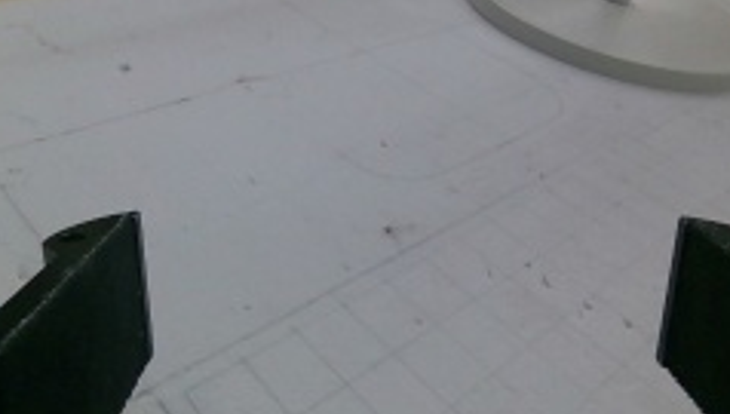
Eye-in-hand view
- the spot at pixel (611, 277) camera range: 9.9 in
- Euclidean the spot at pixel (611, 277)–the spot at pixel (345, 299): 4.1 in
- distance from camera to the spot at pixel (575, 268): 9.9 in
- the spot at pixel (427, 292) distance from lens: 8.9 in
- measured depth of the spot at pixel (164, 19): 14.1 in
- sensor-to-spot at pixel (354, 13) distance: 16.0 in
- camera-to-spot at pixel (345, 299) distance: 8.6 in
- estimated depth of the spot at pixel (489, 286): 9.2 in
